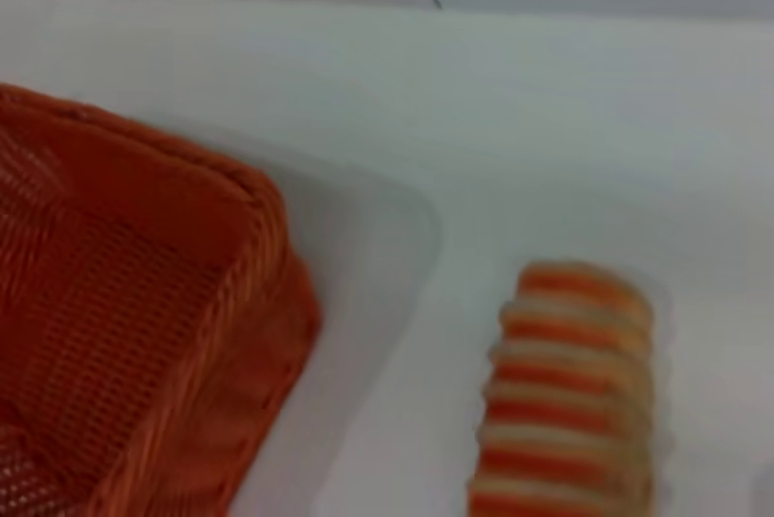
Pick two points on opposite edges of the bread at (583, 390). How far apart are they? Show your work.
True size ≈ 6.3 cm
Opposite edges: (484, 389), (653, 391)
Size in pixels = √((653 − 484)² + (391 − 389)²) = 169 px
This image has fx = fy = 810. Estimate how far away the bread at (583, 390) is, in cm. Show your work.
Distance = focal length × true size ÷ size in pixels = 810 × 6.3 ÷ 169 = 30.2 cm
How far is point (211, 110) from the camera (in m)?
0.526
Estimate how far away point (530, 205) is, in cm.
38.0
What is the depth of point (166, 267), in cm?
46.3
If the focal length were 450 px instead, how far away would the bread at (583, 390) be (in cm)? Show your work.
Distance = focal length × true size ÷ size in pixels = 450 × 6.3 ÷ 169 = 16.8 cm
